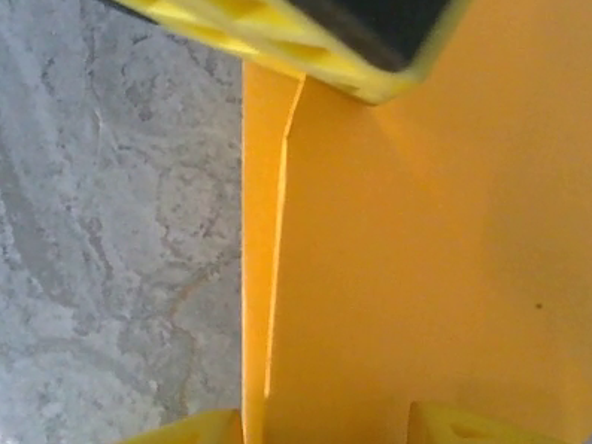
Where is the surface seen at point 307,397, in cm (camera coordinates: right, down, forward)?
(0.2, 3.0, 10.2)

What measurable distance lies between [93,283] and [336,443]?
5.1cm

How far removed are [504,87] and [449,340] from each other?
0.052m

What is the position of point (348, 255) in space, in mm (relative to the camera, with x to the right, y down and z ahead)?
(10, 6, 106)

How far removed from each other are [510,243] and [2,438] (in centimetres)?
9.7

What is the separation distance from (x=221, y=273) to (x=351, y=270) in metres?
0.024

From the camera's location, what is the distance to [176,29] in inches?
3.22

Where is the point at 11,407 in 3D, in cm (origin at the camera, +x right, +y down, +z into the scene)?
(-4.9, 3.2, 10.2)

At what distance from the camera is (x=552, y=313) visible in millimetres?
108

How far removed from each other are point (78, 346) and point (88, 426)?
0.046 feet

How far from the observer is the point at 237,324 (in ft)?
0.349

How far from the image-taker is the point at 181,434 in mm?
82

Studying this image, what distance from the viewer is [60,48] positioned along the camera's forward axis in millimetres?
113

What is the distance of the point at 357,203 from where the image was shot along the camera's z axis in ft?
0.355

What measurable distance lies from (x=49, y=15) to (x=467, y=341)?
0.331 feet

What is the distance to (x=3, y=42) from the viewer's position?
0.368 feet

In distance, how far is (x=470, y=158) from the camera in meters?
0.112

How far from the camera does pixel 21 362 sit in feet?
0.338
